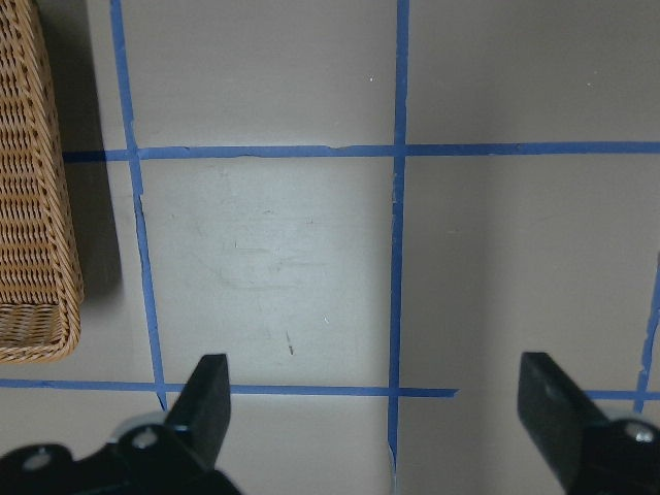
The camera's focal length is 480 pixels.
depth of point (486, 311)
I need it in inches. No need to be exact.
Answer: 18 inches
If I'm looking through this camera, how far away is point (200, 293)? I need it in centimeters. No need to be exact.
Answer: 46 centimeters
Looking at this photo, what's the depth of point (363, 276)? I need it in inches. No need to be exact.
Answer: 18 inches
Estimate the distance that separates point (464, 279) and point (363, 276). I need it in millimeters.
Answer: 93 millimeters
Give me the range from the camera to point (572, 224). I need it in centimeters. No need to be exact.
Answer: 42 centimeters
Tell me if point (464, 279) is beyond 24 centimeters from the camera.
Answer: Yes
